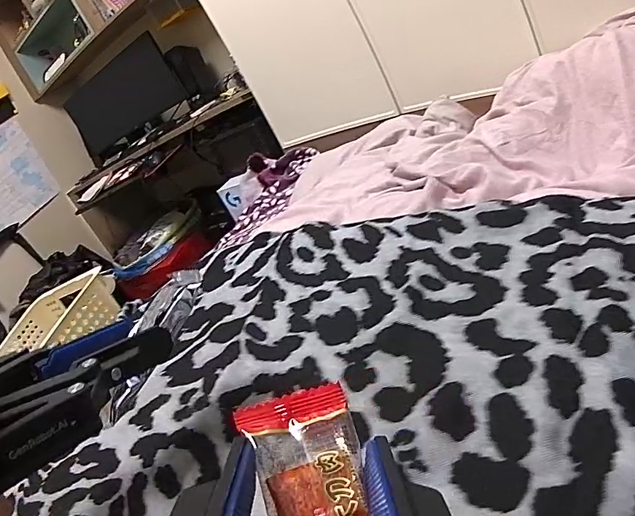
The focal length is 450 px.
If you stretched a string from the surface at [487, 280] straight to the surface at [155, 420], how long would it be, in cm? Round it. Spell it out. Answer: Twenty-three centimetres
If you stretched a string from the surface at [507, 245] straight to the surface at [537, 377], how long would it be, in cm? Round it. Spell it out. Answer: Eleven centimetres
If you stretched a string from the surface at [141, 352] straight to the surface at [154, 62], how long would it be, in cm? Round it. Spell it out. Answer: One hundred eighty-five centimetres
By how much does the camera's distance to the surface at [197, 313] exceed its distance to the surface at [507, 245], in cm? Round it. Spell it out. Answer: Ten centimetres
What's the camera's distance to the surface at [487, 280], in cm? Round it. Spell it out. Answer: Twenty-five centimetres
